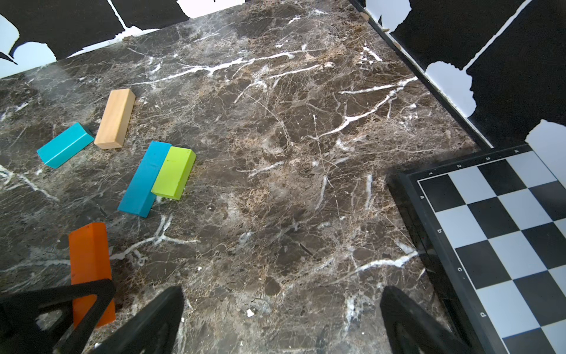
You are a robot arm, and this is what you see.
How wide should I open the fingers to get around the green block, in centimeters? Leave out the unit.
3.5
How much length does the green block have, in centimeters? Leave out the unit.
6.2
